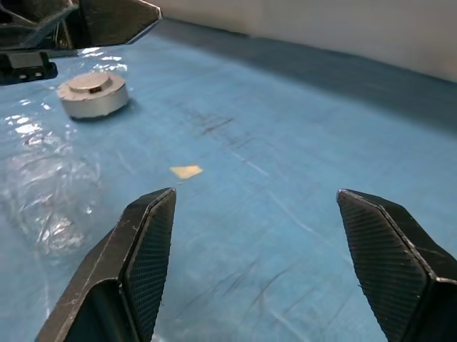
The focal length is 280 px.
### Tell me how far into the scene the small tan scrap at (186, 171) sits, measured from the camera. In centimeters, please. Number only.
30.4

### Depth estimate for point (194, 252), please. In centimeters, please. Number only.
22.3

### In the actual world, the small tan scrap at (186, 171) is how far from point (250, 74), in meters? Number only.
0.300

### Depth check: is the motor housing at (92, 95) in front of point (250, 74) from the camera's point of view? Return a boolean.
true

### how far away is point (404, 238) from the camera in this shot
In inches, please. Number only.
2.7

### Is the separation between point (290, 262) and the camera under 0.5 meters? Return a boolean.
true

